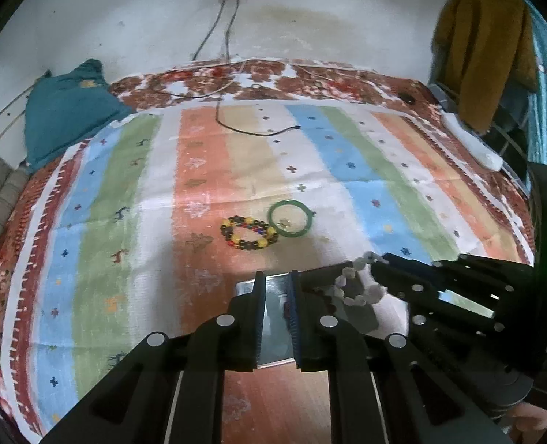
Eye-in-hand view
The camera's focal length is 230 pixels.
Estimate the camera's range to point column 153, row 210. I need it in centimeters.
approximately 34.5 centimeters
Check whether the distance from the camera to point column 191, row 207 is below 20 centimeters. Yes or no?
no
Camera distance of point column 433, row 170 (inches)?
approximately 21.3 inches
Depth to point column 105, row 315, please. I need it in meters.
approximately 0.226 meters
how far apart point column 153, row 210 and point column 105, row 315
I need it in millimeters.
approximately 192 millimeters
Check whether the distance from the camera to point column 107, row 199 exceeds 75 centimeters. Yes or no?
no
